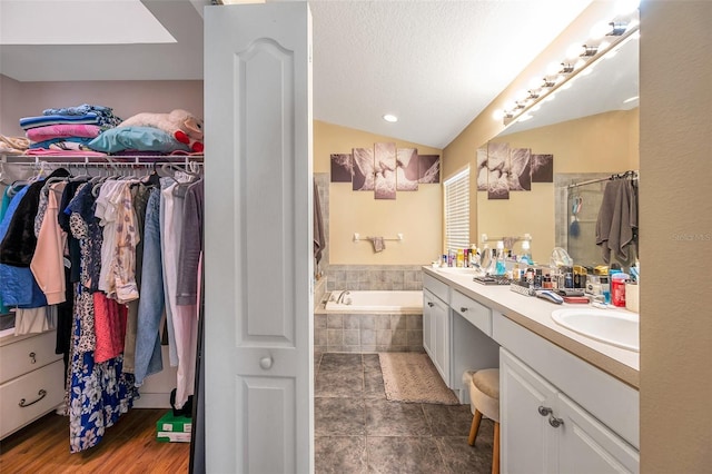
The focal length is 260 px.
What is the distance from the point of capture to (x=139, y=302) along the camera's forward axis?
4.30 feet

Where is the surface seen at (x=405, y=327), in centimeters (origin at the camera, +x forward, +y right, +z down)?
(285, 53, 98)

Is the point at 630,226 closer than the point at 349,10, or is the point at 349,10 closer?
the point at 630,226

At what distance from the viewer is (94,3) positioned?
1.48 m

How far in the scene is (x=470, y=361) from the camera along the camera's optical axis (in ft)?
6.50

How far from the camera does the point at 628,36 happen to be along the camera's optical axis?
1142 mm

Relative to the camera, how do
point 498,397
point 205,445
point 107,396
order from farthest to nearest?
point 107,396, point 498,397, point 205,445

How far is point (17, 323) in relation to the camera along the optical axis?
148 centimetres

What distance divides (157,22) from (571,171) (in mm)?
2526

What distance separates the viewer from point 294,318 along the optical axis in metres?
0.97

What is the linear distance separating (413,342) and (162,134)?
2.77m

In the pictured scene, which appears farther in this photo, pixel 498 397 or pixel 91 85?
pixel 91 85

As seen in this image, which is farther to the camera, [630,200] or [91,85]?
[91,85]

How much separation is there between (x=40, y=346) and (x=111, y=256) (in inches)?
39.8

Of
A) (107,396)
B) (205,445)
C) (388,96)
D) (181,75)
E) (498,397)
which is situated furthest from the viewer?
(388,96)

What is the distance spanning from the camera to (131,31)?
156cm

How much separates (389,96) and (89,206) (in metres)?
2.38

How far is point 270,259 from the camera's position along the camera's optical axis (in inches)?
38.0

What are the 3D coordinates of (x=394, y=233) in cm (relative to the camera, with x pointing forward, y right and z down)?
(382, 55, -6)

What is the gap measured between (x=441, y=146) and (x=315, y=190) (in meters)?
1.84

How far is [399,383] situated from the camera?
2.25 meters

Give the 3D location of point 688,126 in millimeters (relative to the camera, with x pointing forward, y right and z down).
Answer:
(469, 588, -196)

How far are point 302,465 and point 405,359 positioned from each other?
1887 mm
